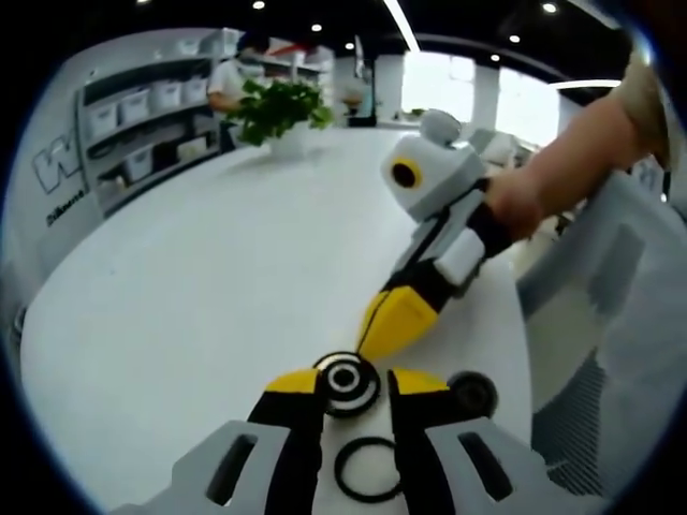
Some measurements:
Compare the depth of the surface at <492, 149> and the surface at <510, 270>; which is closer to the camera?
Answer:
The surface at <510, 270>, I think.
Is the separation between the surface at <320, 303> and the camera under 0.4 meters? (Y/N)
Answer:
Y.
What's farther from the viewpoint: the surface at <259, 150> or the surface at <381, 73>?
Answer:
Farther: the surface at <381, 73>
